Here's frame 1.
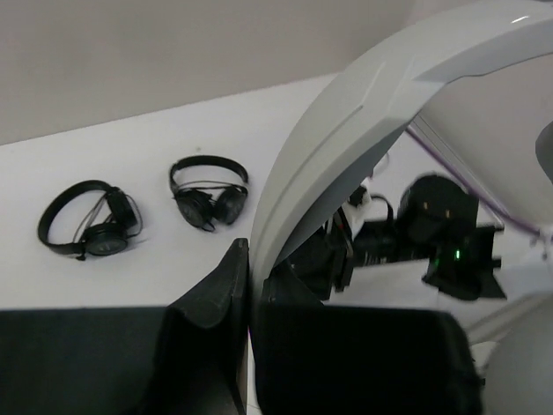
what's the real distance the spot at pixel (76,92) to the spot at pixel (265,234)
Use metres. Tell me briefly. The distance is about 0.737 m.
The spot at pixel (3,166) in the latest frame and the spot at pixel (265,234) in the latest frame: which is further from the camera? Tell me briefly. The spot at pixel (3,166) in the latest frame, by depth.
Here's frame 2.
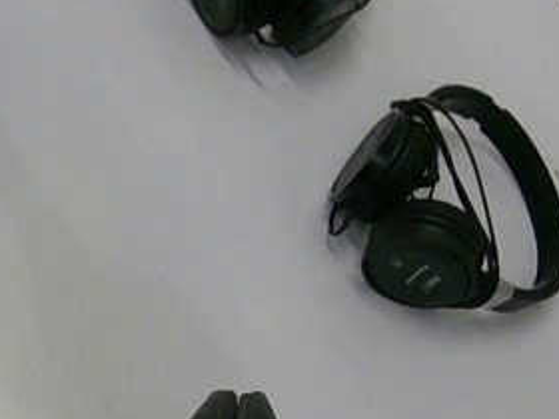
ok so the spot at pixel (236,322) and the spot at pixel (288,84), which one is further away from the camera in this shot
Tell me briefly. The spot at pixel (288,84) sits farther back.
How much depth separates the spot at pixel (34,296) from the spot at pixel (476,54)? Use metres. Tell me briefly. By about 0.218 m.
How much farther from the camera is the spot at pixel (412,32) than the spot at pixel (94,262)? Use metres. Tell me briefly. Estimated 0.185 m.
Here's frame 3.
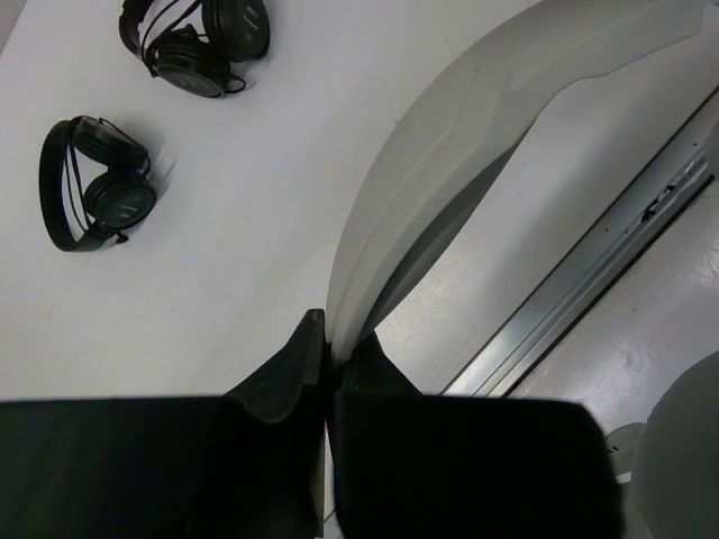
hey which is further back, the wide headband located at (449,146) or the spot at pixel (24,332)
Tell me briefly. The spot at pixel (24,332) is deeper.
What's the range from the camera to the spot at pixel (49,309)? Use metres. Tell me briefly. About 0.554 m from the camera.
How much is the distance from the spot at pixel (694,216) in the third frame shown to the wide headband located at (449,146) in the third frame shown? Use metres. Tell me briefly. My estimate is 0.333 m.
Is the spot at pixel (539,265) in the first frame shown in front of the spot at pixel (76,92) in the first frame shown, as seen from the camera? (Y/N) Y
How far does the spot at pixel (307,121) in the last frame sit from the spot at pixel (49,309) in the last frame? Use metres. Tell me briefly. About 0.411 m.
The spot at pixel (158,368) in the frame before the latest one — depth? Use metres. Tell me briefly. Close to 0.408 m.
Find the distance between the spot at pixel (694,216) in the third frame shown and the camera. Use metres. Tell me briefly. Depth: 0.328 m.
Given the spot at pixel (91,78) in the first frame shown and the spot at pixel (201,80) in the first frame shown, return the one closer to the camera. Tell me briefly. The spot at pixel (91,78) in the first frame shown, I think.
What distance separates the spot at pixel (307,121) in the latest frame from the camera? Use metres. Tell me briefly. I'd estimate 0.435 m.
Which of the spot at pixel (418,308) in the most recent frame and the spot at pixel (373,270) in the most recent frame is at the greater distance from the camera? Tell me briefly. It would be the spot at pixel (418,308) in the most recent frame.
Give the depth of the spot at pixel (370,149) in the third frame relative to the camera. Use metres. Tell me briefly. That's 0.415 m.
